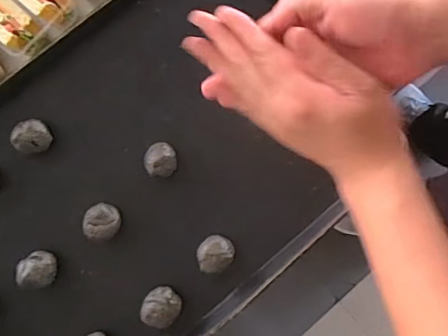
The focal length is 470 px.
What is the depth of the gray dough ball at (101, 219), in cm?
58.6
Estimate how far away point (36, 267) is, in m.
0.561
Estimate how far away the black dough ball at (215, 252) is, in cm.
57.8
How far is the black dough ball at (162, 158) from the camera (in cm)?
59.7
